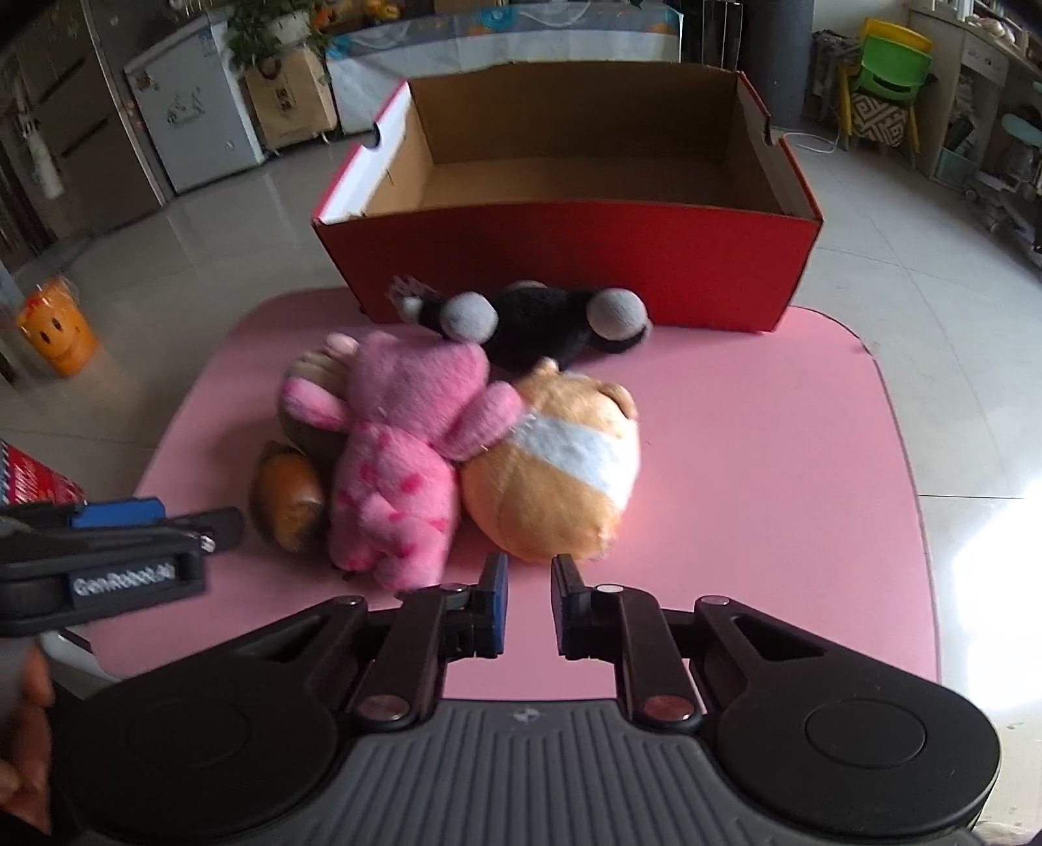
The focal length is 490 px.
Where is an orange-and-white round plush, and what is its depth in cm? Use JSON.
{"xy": [548, 492], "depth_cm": 21.3}
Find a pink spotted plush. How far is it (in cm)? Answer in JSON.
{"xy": [421, 409], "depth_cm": 22.2}
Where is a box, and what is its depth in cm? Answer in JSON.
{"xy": [649, 177], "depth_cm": 37.8}
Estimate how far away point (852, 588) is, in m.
0.210
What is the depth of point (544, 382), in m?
0.236
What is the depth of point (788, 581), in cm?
21.8
